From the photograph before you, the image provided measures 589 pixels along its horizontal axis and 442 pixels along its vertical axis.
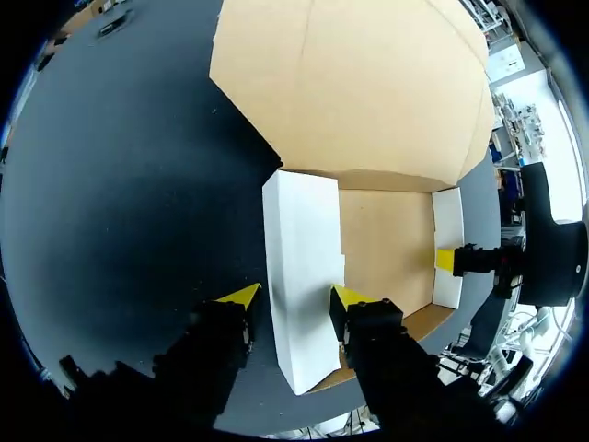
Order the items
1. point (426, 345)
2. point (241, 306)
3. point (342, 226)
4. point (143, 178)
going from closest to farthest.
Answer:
point (241, 306)
point (143, 178)
point (342, 226)
point (426, 345)

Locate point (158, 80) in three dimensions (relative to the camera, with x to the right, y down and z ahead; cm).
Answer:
(-11.7, -11.5, 10.2)

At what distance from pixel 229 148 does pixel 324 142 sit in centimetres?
6.5

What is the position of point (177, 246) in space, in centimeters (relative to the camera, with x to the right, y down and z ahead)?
(-7.6, 1.9, 10.7)

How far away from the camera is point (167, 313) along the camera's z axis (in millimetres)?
99

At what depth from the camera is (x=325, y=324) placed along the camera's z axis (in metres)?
0.104

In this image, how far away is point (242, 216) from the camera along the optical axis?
4.78 inches

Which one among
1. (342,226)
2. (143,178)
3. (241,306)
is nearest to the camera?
(241,306)

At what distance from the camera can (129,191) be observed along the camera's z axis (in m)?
0.096

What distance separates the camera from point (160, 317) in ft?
0.319

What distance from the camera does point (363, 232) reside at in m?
0.149

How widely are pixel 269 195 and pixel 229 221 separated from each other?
0.031 meters

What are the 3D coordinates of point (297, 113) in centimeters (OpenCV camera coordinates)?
(0.1, -4.9, 8.5)

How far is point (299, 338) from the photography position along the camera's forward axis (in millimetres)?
95

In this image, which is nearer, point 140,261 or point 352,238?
point 140,261

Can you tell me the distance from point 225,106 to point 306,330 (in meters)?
0.159

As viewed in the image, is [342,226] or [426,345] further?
[426,345]

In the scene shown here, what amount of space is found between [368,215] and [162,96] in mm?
196

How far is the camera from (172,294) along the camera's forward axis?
0.336ft

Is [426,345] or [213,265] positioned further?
[426,345]

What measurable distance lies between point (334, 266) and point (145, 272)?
12.3 centimetres

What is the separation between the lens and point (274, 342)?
0.121m

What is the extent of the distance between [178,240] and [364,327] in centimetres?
11.5
